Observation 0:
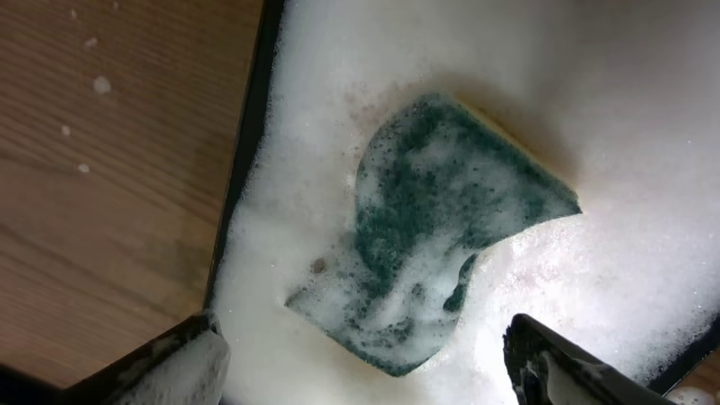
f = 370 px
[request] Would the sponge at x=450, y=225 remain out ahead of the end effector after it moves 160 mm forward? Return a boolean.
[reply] false
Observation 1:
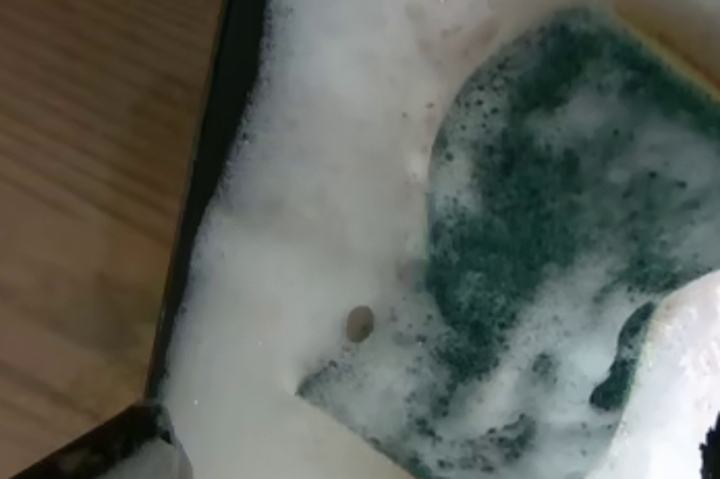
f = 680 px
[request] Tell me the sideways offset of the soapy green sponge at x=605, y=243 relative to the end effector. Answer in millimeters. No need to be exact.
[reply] Approximately 39 mm to the right.
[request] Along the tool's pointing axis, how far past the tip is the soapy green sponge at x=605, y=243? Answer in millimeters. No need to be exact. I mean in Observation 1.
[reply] I'd say 68 mm.
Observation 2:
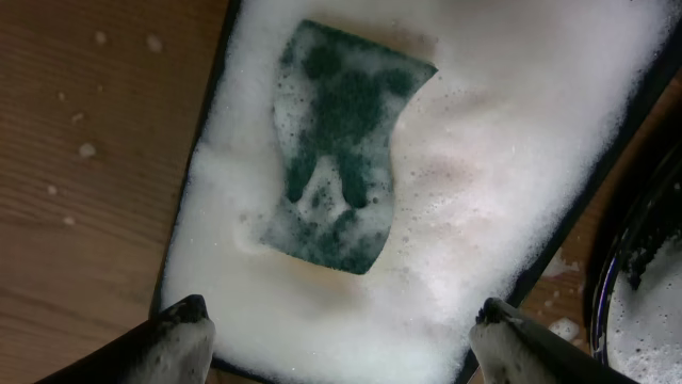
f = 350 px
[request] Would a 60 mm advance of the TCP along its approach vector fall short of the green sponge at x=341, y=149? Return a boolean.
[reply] true
